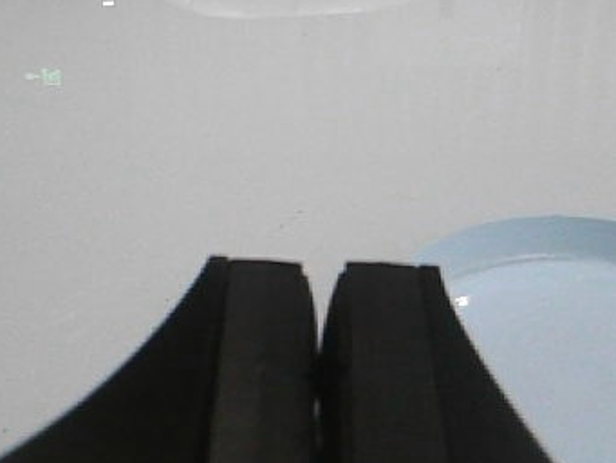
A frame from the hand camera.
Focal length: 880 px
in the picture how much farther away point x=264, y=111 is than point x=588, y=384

The gap is 24.3 centimetres.

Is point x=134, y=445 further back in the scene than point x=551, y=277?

no

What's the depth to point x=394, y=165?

It's 54.0 centimetres away.

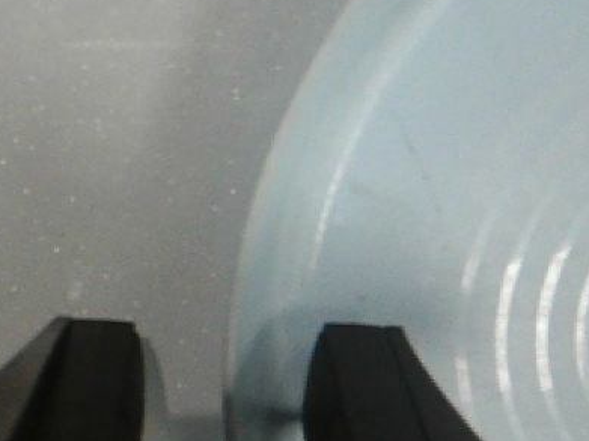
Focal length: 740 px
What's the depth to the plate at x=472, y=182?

It's 12.5 centimetres away.

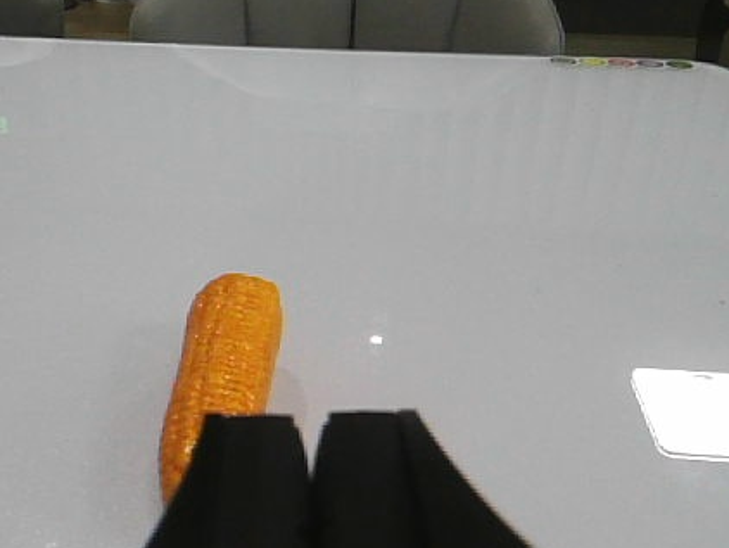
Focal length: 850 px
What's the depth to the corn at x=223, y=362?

It's 33.8 centimetres away.

